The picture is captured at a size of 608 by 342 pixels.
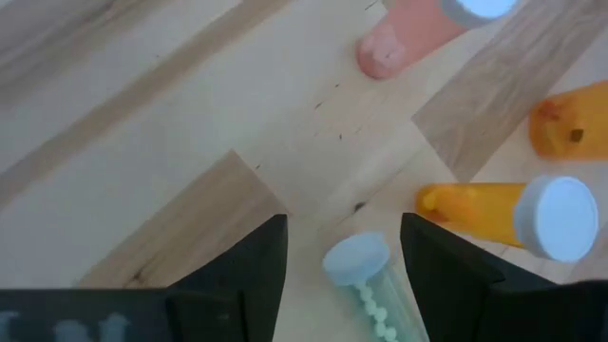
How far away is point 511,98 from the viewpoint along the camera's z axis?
169mm

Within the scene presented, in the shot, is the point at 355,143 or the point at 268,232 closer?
the point at 268,232

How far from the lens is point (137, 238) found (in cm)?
11.6

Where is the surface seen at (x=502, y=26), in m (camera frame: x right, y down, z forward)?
(0.110, -0.081, 0.169)

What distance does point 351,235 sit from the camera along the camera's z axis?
140 mm

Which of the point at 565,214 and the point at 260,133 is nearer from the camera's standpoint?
the point at 565,214

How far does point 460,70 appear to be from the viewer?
160 millimetres

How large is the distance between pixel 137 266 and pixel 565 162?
9.08 inches

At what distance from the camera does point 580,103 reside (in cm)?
15.0

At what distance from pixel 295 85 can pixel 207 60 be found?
1.49 inches

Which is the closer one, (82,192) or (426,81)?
(82,192)

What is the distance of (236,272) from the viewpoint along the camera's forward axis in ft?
0.216

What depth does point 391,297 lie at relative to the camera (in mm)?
145

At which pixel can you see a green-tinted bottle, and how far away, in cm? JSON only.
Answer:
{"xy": [381, 303], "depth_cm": 14.3}

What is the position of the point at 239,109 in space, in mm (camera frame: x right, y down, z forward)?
(-27, -26, 128)

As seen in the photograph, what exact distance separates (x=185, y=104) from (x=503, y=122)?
0.534 ft

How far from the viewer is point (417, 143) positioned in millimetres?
152

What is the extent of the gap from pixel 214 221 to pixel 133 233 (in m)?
0.030
